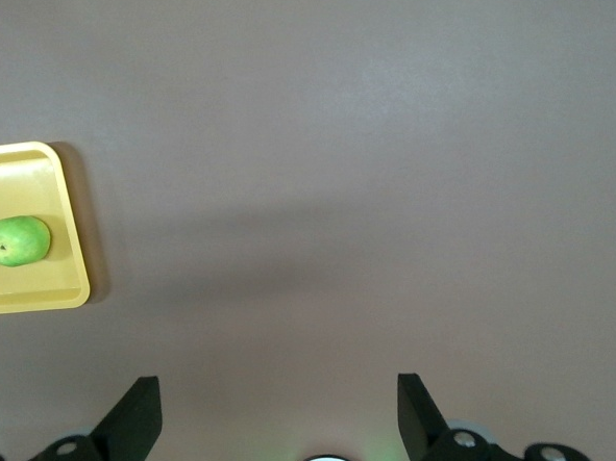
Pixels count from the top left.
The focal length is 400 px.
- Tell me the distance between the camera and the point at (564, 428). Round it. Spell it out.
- sixty-five centimetres
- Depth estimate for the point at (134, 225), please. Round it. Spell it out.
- sixty-three centimetres
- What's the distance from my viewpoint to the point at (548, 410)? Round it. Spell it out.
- sixty-four centimetres
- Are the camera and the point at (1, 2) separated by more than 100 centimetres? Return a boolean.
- false
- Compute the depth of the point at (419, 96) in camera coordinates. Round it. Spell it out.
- fifty-six centimetres
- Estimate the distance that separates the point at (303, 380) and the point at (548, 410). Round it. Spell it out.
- forty centimetres
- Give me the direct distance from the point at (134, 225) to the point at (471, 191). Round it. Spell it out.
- fifty-one centimetres
